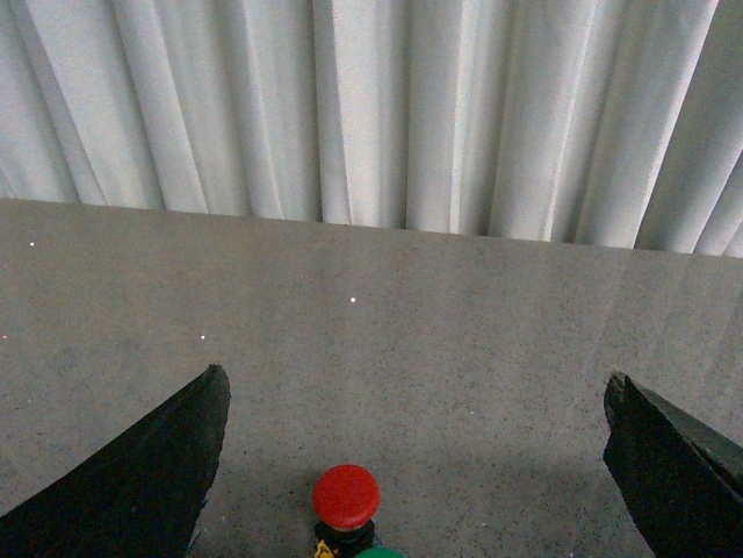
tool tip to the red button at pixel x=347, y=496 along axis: 9.0 centimeters.
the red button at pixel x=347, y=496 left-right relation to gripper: Left.
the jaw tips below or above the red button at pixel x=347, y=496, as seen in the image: Above.
